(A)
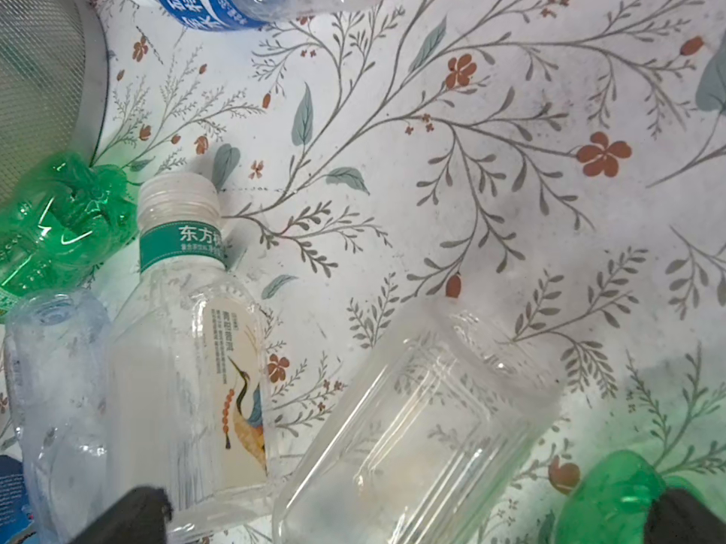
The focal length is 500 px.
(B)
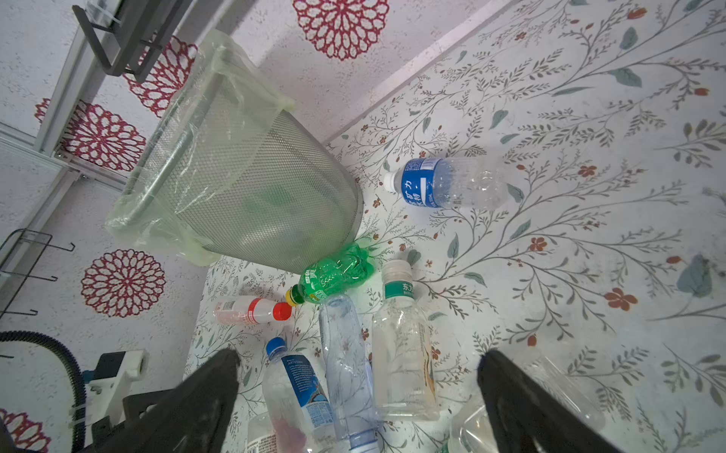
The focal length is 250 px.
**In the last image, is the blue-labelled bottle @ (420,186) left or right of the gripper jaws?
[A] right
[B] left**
[A] right

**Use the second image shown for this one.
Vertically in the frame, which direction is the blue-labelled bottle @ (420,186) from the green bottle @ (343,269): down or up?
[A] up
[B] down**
[A] up

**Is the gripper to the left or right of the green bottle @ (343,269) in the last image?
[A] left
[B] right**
[B] right

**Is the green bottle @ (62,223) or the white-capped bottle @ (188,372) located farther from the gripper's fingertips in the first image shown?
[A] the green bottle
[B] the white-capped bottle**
[A] the green bottle

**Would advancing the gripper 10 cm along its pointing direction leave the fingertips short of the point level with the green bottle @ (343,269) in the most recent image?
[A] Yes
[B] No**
[A] Yes

